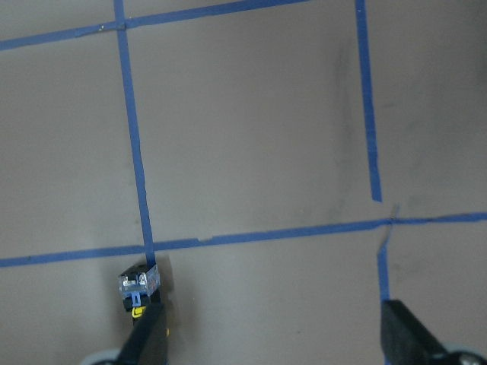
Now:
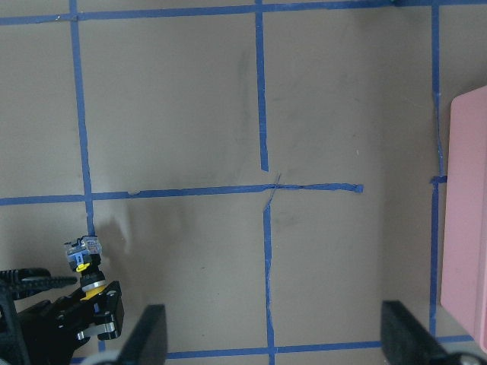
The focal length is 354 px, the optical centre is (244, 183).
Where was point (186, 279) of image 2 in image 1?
[279, 348]
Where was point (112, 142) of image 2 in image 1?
[176, 177]
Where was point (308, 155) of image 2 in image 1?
[436, 177]
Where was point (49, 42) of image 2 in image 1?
[93, 59]
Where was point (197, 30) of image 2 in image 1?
[276, 23]
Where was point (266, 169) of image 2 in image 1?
[379, 200]
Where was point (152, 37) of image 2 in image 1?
[219, 39]
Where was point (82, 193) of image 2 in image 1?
[141, 243]
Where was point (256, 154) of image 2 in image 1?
[364, 180]
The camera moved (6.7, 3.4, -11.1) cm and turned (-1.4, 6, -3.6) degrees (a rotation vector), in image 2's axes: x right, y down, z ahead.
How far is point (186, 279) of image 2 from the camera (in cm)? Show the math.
In image 1: (279, 348)
Lens distortion: small
With the camera's turn undone = (279, 348) rotated by (1.4, -6, 3.6) degrees = (232, 338)
Shift in y = 338 − 279 = 59 px
Pixels from centre = 338 − 183 = 155 px
Depth = (focal length × move down − pixels from centre × move ahead) / shift = (354 × 3.4 − 155 × (-11.1)) / 59 = (1203.6 − (-1720.5)) / 59 = 2924.1 / 59 = 49.6 cm
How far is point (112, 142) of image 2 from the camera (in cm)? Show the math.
In image 1: (176, 177)
Lens distortion: small
With the camera's turn undone = (176, 177) rotated by (1.4, -6, 3.6) degrees = (137, 163)
Shift in x = 137 − 112 = 25 px
Pixels from centre = 137 − 244 = -107 px
Depth = (focal length × move right − pixels from centre × move ahead) / shift = (354 × 6.7 − (-107) × (-11.1)) / 25 = (2371.8 − 1187.7) / 25 = 1184.1 / 25 = 47.4 cm
